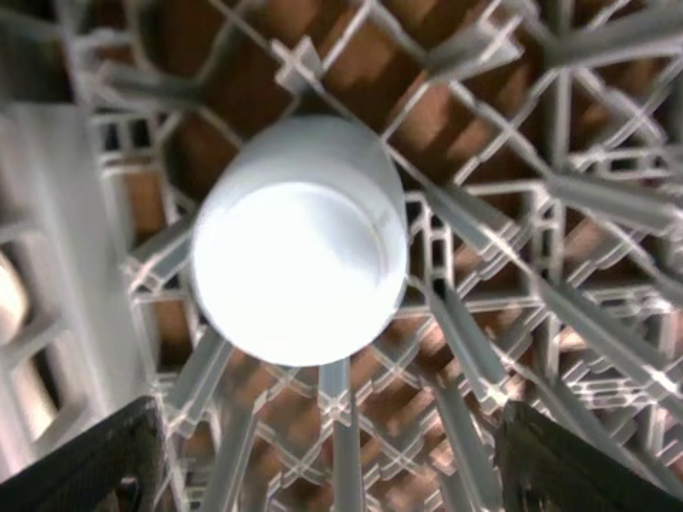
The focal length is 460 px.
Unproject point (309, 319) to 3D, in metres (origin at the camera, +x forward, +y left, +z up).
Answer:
(0.122, 0.008, -0.017)

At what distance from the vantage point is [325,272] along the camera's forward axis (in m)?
0.118

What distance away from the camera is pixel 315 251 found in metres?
0.116

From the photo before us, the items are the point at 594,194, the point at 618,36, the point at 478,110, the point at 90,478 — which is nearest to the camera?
the point at 90,478

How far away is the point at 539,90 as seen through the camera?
0.196 metres

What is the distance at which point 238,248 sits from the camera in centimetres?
11.5

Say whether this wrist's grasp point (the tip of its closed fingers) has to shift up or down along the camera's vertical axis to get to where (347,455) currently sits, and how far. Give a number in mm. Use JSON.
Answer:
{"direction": "down", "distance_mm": 52}

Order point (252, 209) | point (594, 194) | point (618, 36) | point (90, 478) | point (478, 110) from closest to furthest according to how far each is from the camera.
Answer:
point (90, 478) → point (252, 209) → point (618, 36) → point (594, 194) → point (478, 110)

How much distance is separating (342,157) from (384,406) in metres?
0.173

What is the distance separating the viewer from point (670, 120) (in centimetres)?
20.3

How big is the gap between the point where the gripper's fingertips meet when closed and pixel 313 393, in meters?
0.160

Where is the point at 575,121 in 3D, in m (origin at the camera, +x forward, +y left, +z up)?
(0.206, -0.103, 0.059)

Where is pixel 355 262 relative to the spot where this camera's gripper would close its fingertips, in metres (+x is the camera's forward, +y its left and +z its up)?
(0.022, -0.006, 0.033)

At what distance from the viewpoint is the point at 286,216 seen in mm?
113

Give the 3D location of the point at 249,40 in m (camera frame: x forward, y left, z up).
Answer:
(0.196, 0.039, 0.092)

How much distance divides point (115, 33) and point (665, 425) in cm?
32.3

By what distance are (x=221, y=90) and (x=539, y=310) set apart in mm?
180

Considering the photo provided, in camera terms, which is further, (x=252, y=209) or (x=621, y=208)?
(x=621, y=208)

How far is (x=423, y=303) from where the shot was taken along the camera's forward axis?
224mm

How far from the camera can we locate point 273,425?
25.3cm

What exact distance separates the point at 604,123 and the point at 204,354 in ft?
0.653

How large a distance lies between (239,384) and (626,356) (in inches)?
7.07

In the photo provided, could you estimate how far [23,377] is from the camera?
0.150 metres

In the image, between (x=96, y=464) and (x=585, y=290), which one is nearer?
(x=96, y=464)

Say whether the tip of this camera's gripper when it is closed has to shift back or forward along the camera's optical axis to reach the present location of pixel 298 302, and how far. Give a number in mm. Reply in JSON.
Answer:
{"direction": "forward", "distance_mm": 25}

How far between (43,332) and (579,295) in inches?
8.54

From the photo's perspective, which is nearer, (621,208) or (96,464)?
(96,464)
